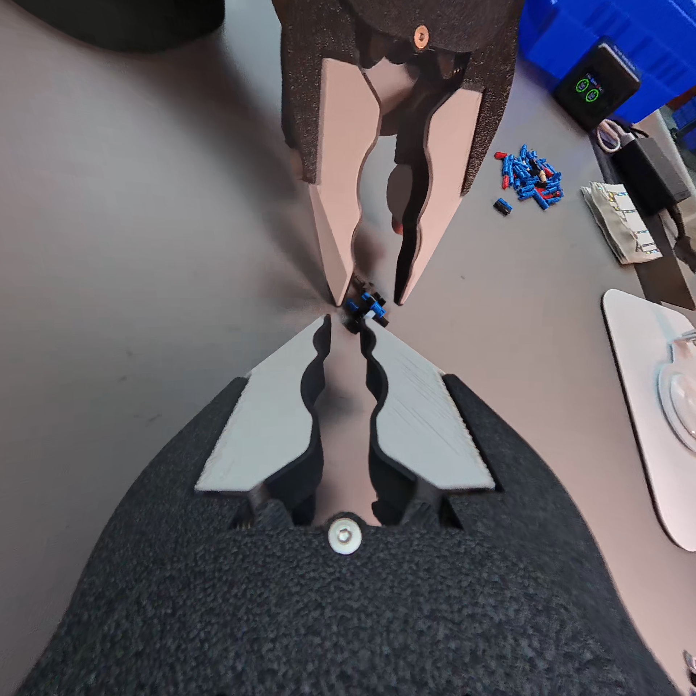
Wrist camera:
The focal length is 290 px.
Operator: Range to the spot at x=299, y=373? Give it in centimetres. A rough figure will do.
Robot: 10cm.
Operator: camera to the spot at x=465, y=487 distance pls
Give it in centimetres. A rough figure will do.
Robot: 6cm.
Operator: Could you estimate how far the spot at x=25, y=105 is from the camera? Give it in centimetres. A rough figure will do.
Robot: 14cm.
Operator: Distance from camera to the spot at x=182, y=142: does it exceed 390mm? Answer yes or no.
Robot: No.
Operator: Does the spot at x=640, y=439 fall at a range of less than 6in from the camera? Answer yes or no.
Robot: No.
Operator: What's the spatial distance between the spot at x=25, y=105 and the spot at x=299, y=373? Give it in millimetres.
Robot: 193mm.
